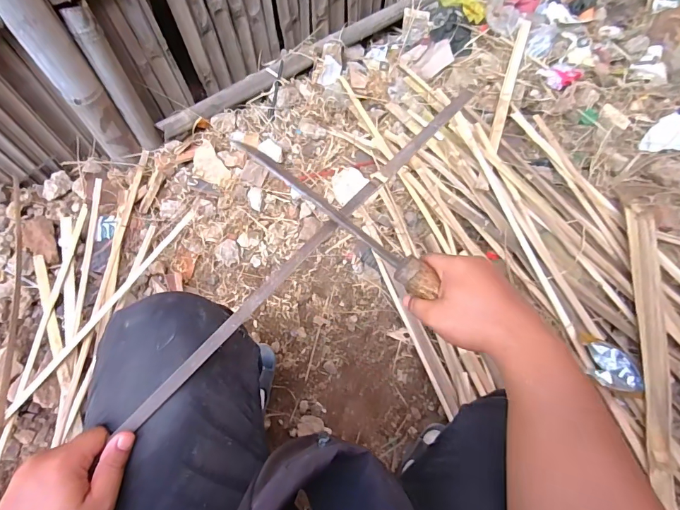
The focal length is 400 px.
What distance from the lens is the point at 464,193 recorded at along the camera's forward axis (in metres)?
0.89

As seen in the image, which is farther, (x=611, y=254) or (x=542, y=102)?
(x=542, y=102)

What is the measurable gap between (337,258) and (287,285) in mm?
128

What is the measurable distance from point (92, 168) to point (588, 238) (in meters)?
1.07

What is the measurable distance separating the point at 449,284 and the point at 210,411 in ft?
0.85

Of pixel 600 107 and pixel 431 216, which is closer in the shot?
pixel 431 216

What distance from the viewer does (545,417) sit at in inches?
12.55

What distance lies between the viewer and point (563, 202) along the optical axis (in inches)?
35.09

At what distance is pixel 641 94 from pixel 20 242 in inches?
57.55

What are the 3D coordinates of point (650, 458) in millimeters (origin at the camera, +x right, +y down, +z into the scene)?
(509, 335, 707)

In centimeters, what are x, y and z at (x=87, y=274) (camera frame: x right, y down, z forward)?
(-52.1, 4.0, 77.7)

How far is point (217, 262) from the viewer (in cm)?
84.7

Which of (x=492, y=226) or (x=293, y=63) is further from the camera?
(x=293, y=63)

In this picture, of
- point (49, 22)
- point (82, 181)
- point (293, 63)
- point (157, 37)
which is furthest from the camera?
point (293, 63)

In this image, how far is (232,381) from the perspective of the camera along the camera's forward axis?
1.357 feet

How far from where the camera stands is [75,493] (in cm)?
30.4

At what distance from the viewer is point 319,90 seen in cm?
100.8

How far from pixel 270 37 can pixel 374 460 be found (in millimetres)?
933

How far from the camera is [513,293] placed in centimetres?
37.0

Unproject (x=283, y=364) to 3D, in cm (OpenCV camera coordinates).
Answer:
(-11.7, 22.0, 79.7)

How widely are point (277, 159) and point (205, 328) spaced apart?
0.57 metres

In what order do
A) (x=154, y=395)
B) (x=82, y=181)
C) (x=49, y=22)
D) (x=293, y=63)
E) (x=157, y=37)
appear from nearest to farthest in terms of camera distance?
(x=154, y=395) → (x=49, y=22) → (x=157, y=37) → (x=82, y=181) → (x=293, y=63)

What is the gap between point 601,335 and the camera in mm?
778
